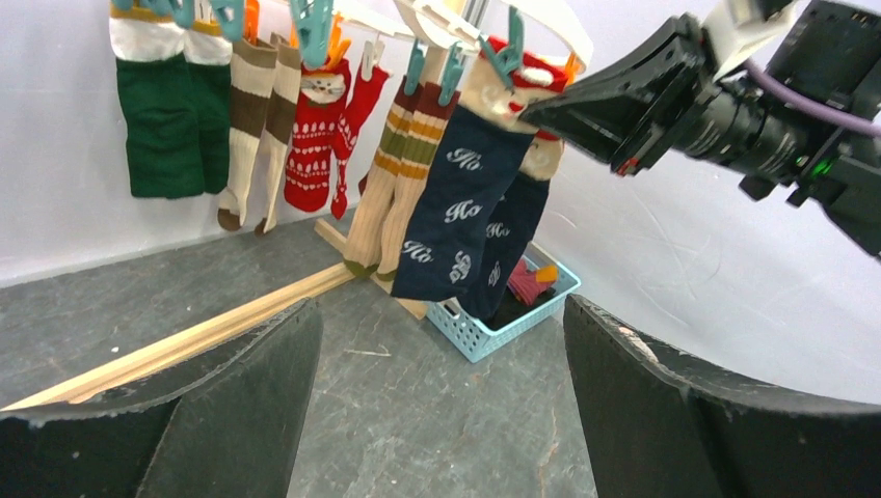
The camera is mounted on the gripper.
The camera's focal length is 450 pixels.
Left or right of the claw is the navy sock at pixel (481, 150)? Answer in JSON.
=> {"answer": "right"}
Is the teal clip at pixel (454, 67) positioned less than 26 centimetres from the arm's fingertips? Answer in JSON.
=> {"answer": false}
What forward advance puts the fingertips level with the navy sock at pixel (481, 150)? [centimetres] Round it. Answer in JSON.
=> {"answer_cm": 22}
